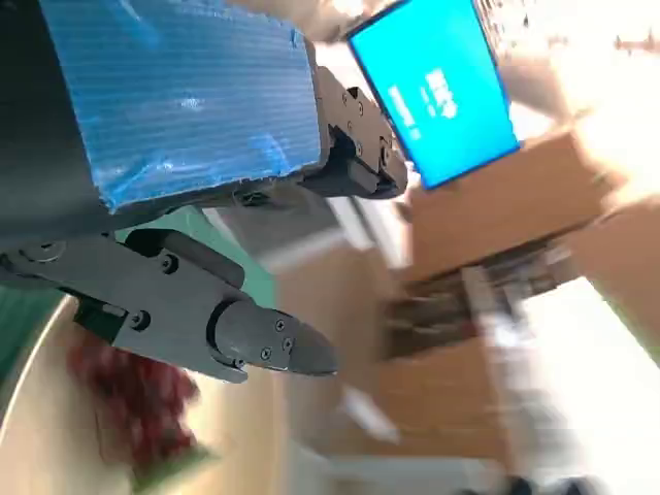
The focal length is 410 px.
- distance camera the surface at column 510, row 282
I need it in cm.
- Close to 289.3 centimetres.
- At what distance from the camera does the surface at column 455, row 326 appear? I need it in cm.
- The depth is 277.6 centimetres.
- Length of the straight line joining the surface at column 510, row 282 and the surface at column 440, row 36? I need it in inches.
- Approximately 84.9 inches.
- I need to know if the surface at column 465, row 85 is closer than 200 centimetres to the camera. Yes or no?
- yes
